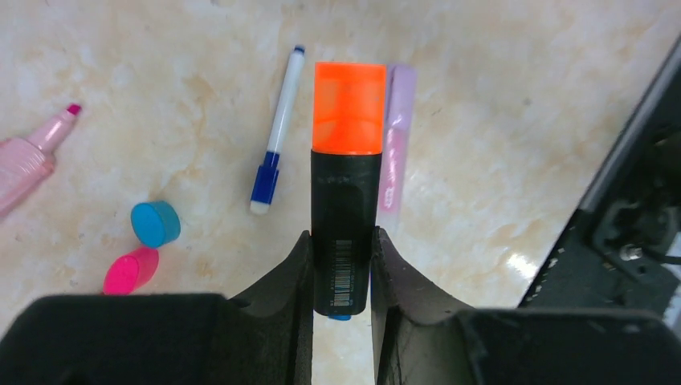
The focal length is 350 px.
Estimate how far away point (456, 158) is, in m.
0.256
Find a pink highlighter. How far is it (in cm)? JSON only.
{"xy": [26, 156], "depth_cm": 18.8}
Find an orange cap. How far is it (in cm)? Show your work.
Location: (348, 82)
Opposite edges: (347, 154), (351, 63)
Span in the image = √((351 − 347)² + (154 − 63)²) = 91 px
Actual span ≈ 3.2 cm
Depth = focal length × actual span ÷ span in the image = 350 × 3.2 ÷ 91 = 12.3 cm
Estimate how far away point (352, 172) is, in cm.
13.1
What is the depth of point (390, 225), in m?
0.234
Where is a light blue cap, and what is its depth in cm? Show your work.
Location: (154, 218)
Opposite edges: (146, 202), (165, 243)
Span in the image = √((165 − 146)² + (243 − 202)²) = 45 px
Actual span ≈ 2.5 cm
Depth = focal length × actual span ÷ span in the image = 350 × 2.5 ÷ 45 = 19.4 cm
